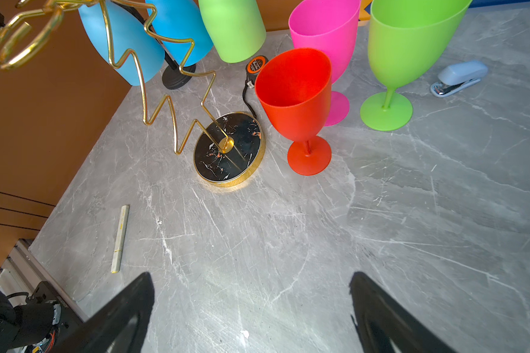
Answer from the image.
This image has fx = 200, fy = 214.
| fingertips to the stapler along approach axis | 0.25 m |
| the stapler left-right relation to gripper | right |
